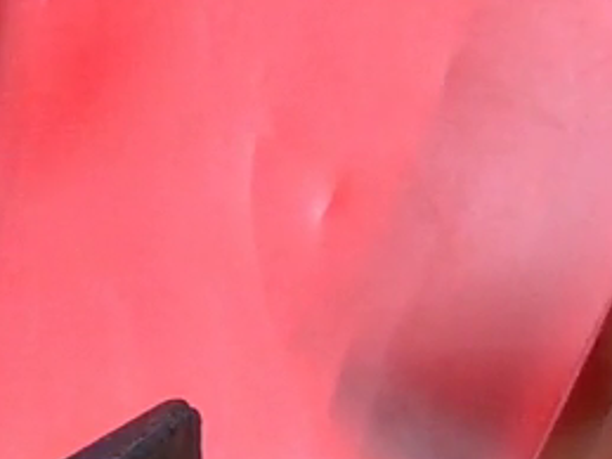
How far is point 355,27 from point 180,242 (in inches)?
2.15

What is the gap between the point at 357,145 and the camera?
149 millimetres

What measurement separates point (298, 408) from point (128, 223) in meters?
0.05

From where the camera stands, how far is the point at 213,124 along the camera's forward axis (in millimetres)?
171

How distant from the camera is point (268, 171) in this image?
0.535 ft

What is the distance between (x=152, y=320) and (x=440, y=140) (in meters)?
0.08

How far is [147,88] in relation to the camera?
18.3 cm

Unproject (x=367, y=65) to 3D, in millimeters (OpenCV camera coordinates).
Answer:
(9, -23, 146)

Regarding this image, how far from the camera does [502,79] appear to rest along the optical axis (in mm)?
130

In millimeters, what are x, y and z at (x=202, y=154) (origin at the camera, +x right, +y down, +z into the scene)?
(-16, -12, 175)

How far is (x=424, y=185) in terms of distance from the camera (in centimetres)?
14.0

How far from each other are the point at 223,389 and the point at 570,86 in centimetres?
8.5

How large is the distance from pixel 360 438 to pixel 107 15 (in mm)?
88

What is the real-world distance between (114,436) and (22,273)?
0.10 metres

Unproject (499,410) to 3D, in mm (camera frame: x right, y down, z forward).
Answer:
(26, 25, 135)

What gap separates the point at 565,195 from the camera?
12.4cm

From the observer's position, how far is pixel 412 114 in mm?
141

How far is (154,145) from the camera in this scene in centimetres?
18.4
